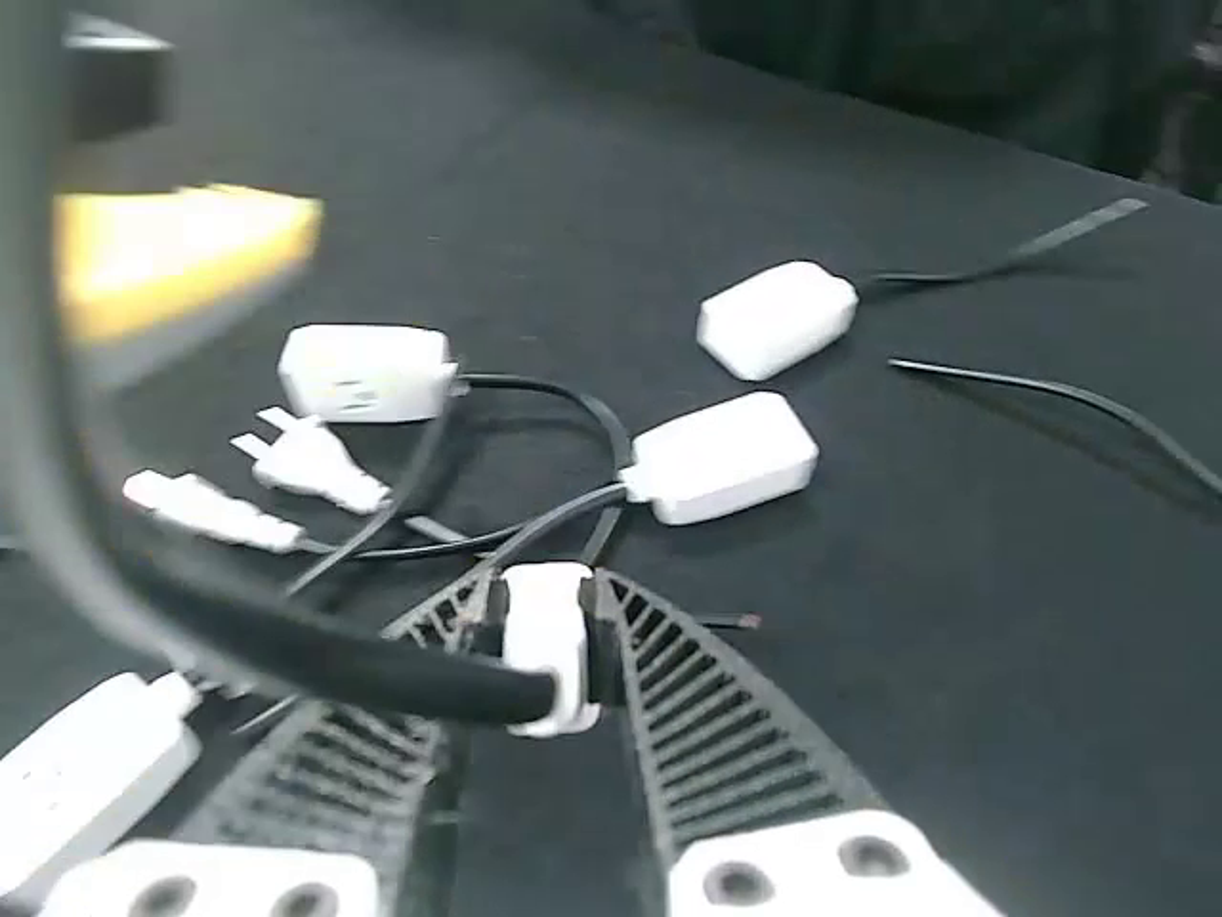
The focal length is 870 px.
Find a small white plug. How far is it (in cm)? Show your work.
Position in the image: (193, 505)
Edge pixels: (203, 534), (221, 492)
Size in pixels = √((221 - 203)² + (534 - 492)²) = 46 px
Actual size ≈ 1.4 cm
Depth = focal length · actual size / size in pixels = 870 · 1.4 / 46 = 26.5 cm
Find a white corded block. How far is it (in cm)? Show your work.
Position in the image: (778, 316)
Edge pixels: (712, 352), (845, 281)
Size in pixels = √((845 - 712)² + (352 - 281)²) = 151 px
Actual size ≈ 5.4 cm
Depth = focal length · actual size / size in pixels = 870 · 5.4 / 151 = 31.1 cm
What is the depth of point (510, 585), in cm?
12.2
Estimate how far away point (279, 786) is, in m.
0.08
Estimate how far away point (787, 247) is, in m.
0.34
